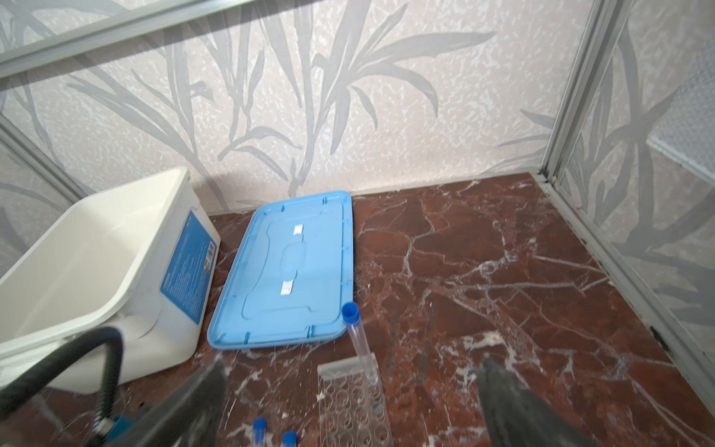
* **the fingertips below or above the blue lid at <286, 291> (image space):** below
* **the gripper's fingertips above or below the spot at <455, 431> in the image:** above
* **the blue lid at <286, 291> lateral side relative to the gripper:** left
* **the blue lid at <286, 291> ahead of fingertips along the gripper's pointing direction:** 29.2cm
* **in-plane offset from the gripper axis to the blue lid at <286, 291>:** 10.5cm left; 21.3cm down
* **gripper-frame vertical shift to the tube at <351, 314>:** 7.9cm down
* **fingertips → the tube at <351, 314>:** 13.1cm
